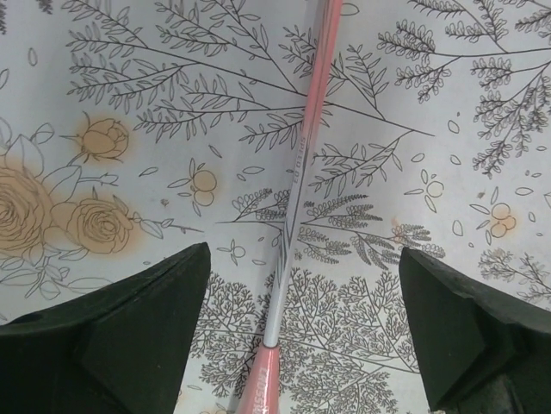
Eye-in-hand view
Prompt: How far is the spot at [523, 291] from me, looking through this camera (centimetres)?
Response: 18.4cm from the camera.

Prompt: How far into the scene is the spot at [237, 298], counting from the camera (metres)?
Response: Approximately 0.184m.

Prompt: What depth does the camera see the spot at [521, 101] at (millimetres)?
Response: Somewhere near 157mm.

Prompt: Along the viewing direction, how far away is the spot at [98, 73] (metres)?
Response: It's roughly 0.156m from the lens.

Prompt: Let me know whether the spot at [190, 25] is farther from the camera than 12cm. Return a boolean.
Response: true

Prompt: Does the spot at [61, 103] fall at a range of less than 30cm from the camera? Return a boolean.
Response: true

